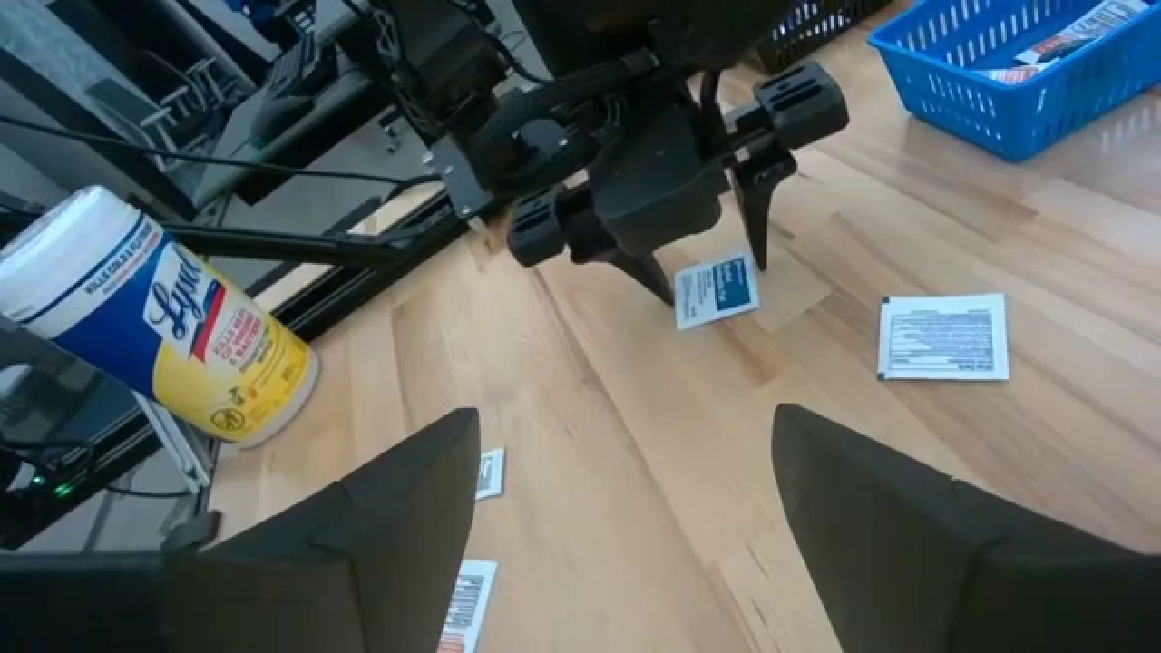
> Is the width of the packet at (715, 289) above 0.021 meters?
Yes.
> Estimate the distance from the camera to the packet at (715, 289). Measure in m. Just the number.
0.358
